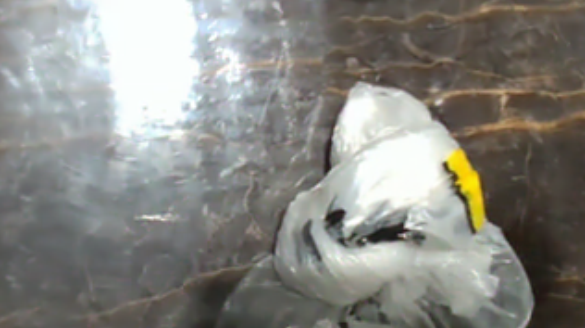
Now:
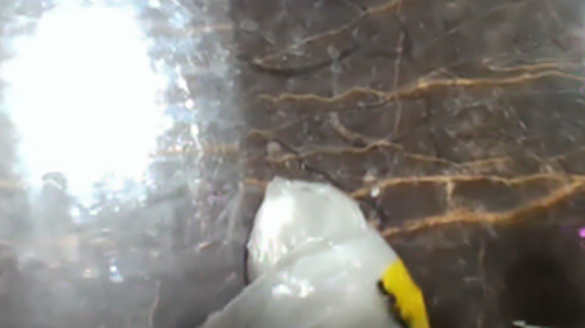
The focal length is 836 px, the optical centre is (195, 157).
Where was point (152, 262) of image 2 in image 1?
[248, 154]
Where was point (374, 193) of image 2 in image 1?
[438, 103]
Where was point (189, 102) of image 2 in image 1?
[282, 22]
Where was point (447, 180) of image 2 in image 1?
[501, 93]
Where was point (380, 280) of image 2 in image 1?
[445, 162]
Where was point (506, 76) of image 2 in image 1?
[557, 4]
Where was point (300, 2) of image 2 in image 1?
out of view
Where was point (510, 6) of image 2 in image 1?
out of view
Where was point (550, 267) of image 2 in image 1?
out of view
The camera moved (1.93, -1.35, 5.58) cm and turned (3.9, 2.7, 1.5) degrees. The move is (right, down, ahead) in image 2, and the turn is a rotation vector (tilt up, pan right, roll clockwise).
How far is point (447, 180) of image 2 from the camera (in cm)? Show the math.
Match in image 1: (501, 93)
Lens distortion: small
Without the rotation = (501, 93) rotated by (-3.9, -2.7, -1.5) degrees = (455, 143)
Disparity in y = 143 - 180 = -37 px
Pixels from centre = 143 - 157 = -14 px
Depth = (focal length * move down - pixels from centre * move ahead) / disparity = (836 * (-1.35) - (-14) * 5.58) / (-37) = (-1128.6 - (-78.12)) / (-37) = -1050.48 / (-37) = 28.4 cm
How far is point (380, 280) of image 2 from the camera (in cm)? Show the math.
Match in image 1: (445, 162)
Lens distortion: small
Without the rotation = (445, 162) rotated by (-3.9, -2.7, -1.5) degrees = (404, 213)
Disparity in y = 213 - 280 = -67 px
Pixels from centre = 213 - 157 = 56 px
Depth = (focal length * move down - pixels from centre * move ahead) / disparity = (836 * (-1.35) - 56 * 5.58) / (-67) = (-1128.6 - 312.48) / (-67) = -1441.08 / (-67) = 21.5 cm
